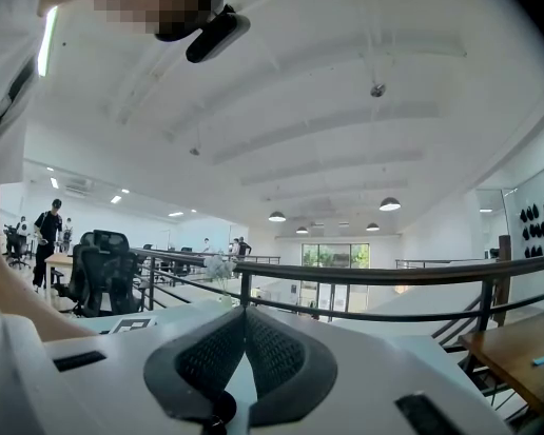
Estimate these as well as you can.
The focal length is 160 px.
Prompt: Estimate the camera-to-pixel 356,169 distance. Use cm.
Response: About 433 cm.

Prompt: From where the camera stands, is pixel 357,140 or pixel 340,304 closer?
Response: Pixel 357,140.

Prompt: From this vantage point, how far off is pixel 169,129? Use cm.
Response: About 286 cm.

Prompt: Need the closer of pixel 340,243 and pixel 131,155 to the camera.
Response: Pixel 131,155.

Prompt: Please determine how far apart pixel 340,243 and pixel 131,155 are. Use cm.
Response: About 765 cm.

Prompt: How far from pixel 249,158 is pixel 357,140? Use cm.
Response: About 278 cm.

